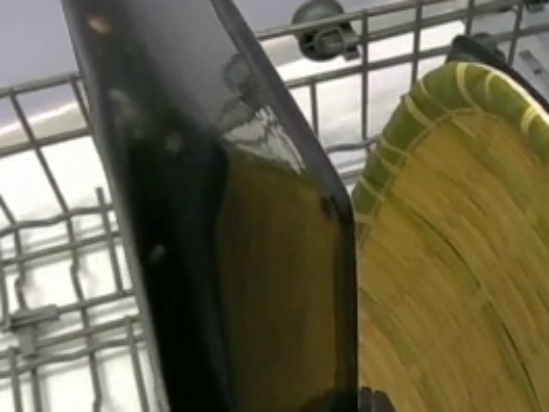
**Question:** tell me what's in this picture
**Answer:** a shiny black dish and a yellow and green plate are standing up in a grey wire rack, like the ones in a dishwasher.

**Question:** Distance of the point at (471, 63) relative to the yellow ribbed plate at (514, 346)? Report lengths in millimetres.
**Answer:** 90 millimeters

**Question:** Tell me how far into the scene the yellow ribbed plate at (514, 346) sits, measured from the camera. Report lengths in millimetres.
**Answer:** 258 millimeters

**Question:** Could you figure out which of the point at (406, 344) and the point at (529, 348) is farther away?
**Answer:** the point at (406, 344)

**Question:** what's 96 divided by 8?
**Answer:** 12

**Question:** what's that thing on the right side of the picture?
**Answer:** it's a yellowish plate with a green rim and streaky lines across it.

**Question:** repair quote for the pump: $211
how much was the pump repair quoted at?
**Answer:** it was quoted at $211.

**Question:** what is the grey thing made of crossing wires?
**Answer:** a dish rack

